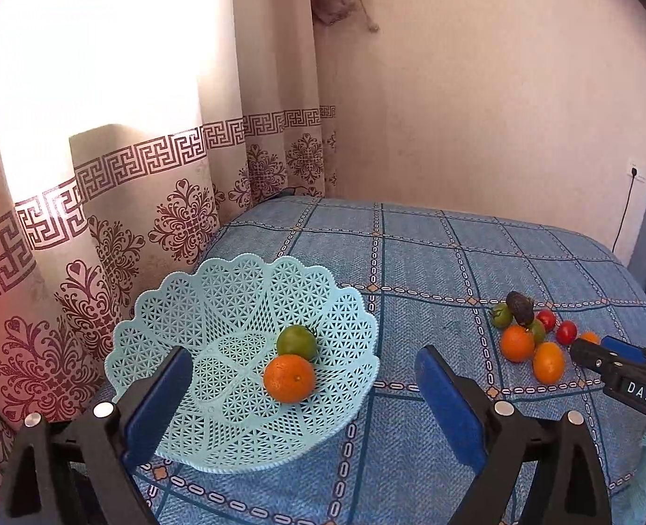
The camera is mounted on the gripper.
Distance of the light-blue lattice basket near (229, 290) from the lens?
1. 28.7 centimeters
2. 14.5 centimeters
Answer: 1.
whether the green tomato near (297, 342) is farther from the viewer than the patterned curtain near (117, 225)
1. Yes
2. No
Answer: 2.
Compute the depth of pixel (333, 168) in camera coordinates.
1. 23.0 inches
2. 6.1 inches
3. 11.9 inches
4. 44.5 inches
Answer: 4.
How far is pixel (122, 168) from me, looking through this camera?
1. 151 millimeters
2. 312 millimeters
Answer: 2.
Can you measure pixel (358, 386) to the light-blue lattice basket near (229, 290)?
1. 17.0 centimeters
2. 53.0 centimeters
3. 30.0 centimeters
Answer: 1.
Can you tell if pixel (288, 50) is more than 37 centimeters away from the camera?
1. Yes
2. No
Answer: 1.
